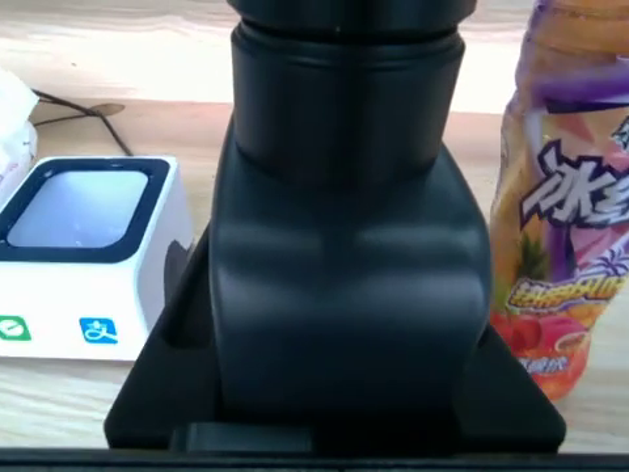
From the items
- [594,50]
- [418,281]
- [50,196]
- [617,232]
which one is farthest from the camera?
[50,196]

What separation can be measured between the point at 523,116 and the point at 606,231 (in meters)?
0.05

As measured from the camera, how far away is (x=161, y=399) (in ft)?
0.22

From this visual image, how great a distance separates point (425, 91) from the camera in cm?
5.7

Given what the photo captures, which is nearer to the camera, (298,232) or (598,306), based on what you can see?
(298,232)

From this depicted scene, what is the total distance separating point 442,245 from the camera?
0.190ft

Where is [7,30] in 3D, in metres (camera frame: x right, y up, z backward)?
(-0.378, 0.254, -0.504)

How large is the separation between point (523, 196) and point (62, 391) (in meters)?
0.23

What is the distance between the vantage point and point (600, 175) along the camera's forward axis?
139 millimetres

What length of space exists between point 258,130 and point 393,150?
0.061 feet

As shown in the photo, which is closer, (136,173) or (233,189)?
(233,189)

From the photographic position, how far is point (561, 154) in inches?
5.59

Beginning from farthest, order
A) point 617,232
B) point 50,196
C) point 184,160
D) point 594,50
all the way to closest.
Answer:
point 184,160 → point 50,196 → point 617,232 → point 594,50

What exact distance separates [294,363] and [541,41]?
0.13 metres

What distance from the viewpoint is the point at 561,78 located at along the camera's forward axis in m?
0.13

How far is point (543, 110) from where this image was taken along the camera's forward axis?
141 mm

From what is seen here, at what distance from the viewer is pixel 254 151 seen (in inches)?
2.46

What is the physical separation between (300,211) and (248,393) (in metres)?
0.03

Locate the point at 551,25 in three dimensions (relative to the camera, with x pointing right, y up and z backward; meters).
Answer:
(0.069, 0.061, -0.132)

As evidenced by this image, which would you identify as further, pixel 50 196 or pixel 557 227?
pixel 50 196

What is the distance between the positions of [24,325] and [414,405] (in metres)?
0.21

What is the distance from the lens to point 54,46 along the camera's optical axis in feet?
1.68

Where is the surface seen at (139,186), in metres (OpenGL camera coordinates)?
(-0.103, 0.029, -0.248)
